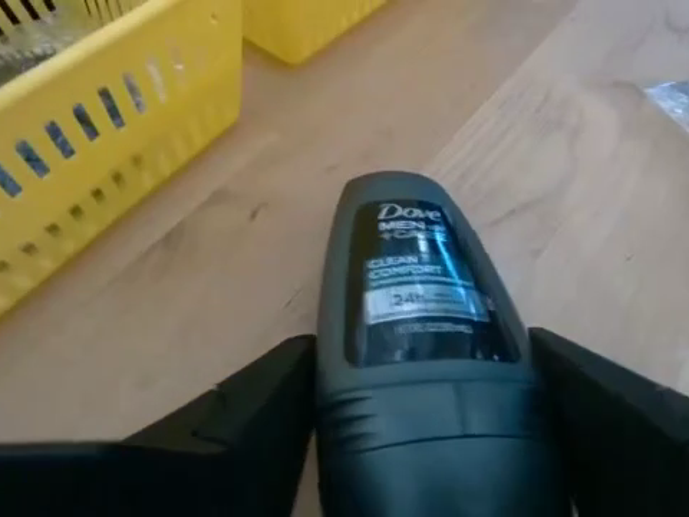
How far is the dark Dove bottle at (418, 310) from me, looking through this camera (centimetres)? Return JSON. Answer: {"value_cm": 9.0}
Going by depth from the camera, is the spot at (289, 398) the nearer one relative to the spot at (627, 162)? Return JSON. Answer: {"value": true}
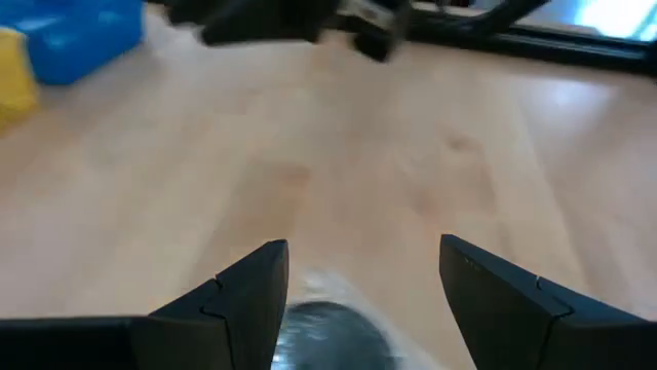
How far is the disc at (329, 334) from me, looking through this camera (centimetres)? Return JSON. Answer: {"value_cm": 16.9}
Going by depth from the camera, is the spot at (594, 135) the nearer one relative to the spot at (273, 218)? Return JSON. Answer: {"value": false}
